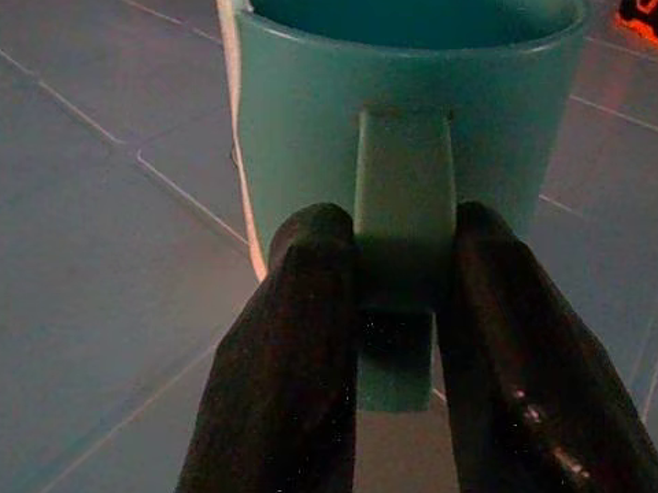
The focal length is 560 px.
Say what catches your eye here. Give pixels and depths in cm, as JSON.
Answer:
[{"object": "teal ceramic mug", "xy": [405, 77], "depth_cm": 8.8}]

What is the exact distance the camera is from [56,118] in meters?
0.26

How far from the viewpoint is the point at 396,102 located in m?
0.09

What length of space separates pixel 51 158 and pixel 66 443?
13.9 centimetres

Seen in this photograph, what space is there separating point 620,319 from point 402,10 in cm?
11.5

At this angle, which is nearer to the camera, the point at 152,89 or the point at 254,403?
the point at 254,403

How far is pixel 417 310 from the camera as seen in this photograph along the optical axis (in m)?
0.08

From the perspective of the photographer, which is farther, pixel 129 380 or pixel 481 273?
pixel 129 380

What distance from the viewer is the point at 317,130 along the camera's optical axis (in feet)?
0.33

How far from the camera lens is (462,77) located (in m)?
0.09

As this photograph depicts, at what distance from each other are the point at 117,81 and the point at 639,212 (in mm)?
260

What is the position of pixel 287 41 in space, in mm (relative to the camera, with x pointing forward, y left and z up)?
(94, 7, 35)

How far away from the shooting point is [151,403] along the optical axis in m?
0.14

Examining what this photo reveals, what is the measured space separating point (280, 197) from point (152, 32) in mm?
293

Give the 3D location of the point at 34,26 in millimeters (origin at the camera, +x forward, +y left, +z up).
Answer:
(368, 194, 146)

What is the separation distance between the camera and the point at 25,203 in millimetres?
206

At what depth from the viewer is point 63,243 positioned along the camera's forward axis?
188mm
